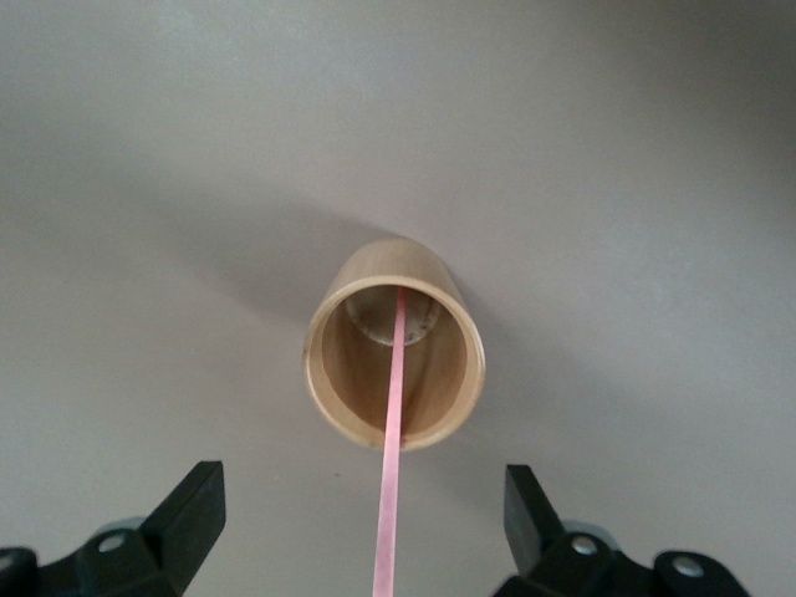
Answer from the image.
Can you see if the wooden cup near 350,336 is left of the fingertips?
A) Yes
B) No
A

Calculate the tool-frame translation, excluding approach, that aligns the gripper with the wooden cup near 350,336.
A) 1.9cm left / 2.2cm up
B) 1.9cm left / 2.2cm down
A

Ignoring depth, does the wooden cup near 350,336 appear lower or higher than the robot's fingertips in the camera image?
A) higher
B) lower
A

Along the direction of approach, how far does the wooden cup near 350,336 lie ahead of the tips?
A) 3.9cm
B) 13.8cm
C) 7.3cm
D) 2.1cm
B

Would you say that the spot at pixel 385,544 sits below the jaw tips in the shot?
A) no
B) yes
B

